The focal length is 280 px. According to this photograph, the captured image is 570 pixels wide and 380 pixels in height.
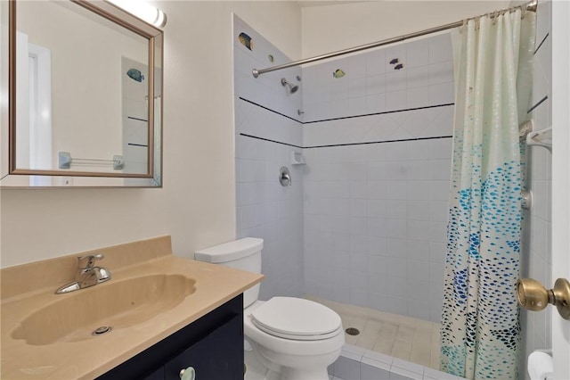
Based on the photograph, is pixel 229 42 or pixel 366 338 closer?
pixel 229 42

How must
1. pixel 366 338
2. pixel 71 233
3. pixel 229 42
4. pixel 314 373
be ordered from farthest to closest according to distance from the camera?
pixel 366 338 > pixel 229 42 > pixel 314 373 > pixel 71 233

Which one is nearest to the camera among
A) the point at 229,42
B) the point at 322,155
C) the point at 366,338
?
the point at 229,42

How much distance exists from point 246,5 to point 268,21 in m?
0.30

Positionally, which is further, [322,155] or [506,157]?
[322,155]

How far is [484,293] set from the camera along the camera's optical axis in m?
1.37

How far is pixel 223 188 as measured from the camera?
5.44 feet

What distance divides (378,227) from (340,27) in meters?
1.76

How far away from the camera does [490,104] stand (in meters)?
1.44

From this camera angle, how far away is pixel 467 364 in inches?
56.7

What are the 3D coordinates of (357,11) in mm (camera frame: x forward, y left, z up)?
(2387, -616, 1515)

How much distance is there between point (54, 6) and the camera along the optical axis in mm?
930

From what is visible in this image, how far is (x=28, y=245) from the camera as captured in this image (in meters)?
0.87

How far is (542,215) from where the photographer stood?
1119mm

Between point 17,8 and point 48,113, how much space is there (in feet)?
0.99

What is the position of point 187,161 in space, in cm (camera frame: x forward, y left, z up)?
(141, 49, 15)

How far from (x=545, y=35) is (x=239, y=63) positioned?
1.50 metres

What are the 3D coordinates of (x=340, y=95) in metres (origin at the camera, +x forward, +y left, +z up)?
(2.47, -0.49, 0.83)

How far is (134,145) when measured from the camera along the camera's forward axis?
45.4 inches

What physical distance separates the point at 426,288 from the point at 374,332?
0.53 m

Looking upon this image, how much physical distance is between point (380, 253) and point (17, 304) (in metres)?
2.20

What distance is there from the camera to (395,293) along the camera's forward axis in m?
2.29

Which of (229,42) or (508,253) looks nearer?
(508,253)
